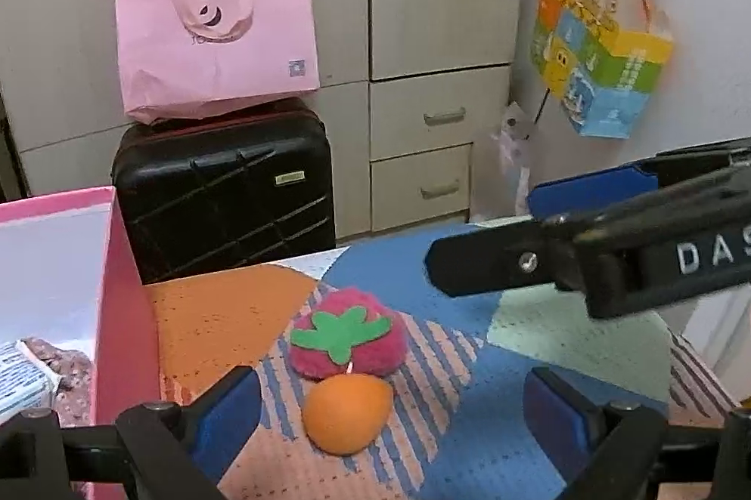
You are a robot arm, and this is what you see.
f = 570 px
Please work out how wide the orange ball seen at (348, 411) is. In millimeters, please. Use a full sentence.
The orange ball seen at (348, 411) has a width of 45 millimeters.
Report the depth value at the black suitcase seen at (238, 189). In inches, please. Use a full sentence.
The distance from the camera to the black suitcase seen at (238, 189) is 33.7 inches.
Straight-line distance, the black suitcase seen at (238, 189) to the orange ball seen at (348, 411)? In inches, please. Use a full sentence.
A straight line from the black suitcase seen at (238, 189) to the orange ball seen at (348, 411) would be 25.4 inches long.
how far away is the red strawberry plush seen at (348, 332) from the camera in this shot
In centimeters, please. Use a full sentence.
The distance from the camera to the red strawberry plush seen at (348, 332) is 30.6 centimeters.
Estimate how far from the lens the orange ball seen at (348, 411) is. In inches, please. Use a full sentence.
The orange ball seen at (348, 411) has a depth from the camera of 10.6 inches.
